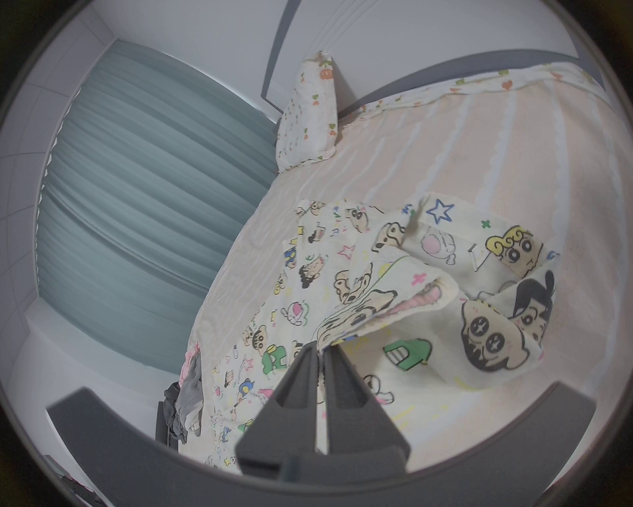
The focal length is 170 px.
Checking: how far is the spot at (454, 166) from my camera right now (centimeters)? 16 centimeters
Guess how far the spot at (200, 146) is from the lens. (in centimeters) 110 centimeters
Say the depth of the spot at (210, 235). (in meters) 1.40 meters
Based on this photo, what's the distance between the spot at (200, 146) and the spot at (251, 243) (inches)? 45 inches
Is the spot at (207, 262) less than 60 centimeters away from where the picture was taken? No
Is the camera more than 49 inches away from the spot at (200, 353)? No
